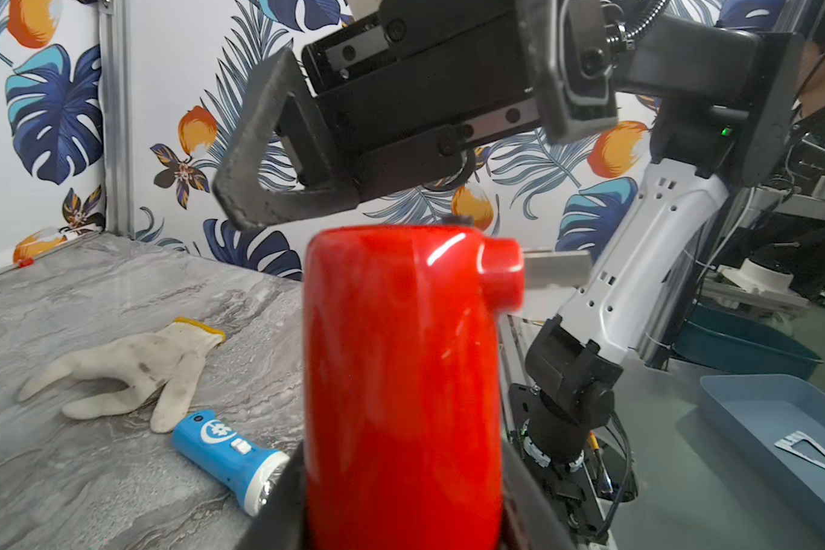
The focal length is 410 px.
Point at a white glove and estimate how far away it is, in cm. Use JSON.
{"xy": [160, 358], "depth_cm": 45.3}
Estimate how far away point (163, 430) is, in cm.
39.5
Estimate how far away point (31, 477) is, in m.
0.332
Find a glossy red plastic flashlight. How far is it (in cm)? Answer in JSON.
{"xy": [406, 290], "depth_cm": 6.1}
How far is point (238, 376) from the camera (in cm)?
48.2
